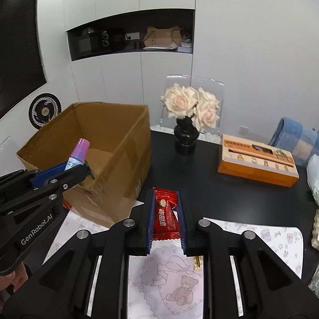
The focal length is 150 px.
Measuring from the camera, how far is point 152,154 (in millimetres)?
571

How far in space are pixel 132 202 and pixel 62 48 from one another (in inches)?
66.11

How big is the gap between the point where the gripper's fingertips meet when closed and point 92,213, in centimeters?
26.2

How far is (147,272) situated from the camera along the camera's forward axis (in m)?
0.298

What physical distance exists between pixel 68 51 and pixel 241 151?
1807 mm

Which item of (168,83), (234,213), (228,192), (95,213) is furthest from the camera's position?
(168,83)

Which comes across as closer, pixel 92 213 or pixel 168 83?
pixel 92 213

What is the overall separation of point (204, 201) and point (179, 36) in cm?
143.0

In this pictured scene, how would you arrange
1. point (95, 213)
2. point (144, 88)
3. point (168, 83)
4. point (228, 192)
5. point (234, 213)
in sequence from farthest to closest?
point (144, 88) > point (168, 83) > point (228, 192) > point (234, 213) > point (95, 213)

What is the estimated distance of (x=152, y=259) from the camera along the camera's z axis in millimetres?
323

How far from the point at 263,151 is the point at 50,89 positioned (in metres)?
1.754

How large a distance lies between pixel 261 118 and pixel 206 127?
1097 mm

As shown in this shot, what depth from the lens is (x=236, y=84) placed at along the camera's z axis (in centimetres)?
99.5

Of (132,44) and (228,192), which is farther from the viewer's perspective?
(132,44)

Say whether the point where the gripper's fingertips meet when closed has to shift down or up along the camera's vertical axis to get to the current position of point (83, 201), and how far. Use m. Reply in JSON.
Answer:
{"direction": "down", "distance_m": 0.050}

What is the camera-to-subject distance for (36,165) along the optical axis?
34.5cm

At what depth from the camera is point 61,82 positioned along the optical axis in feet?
3.947

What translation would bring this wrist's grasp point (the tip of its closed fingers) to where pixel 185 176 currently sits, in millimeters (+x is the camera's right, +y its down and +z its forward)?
(82, 26, 368)

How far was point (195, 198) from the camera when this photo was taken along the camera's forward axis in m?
0.442

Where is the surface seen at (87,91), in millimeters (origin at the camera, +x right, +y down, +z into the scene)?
(-799, -748, 1418)

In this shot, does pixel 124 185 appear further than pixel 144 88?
No

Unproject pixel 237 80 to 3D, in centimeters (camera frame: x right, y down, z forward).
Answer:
(62.4, -63.2, 96.4)

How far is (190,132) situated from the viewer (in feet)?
1.633

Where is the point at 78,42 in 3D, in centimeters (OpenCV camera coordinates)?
(-86.9, -120.8, 103.7)

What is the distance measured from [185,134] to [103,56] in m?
1.230

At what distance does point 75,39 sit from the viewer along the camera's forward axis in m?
1.012

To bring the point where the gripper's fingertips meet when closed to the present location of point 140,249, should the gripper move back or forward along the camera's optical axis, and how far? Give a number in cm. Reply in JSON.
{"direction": "back", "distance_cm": 6.7}
